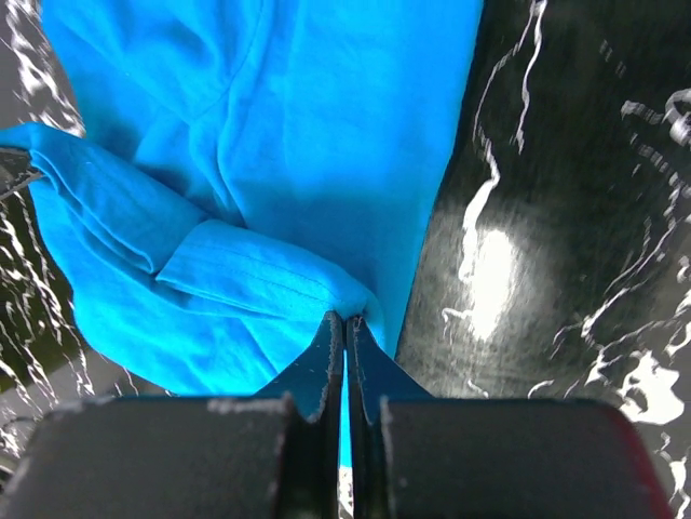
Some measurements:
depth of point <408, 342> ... 22.6 centimetres
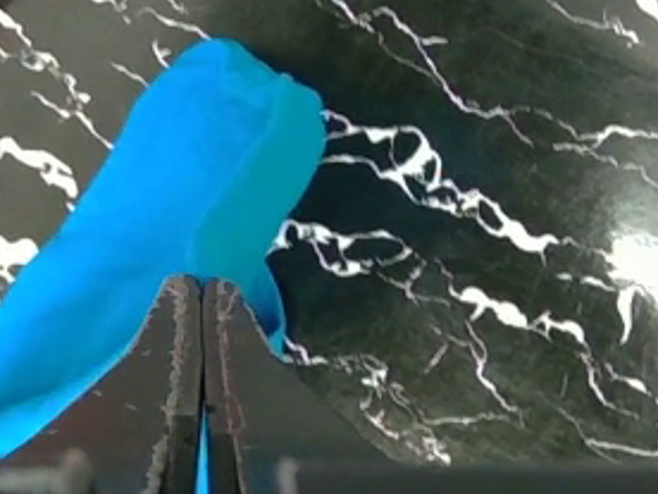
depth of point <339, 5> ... 42.2 centimetres
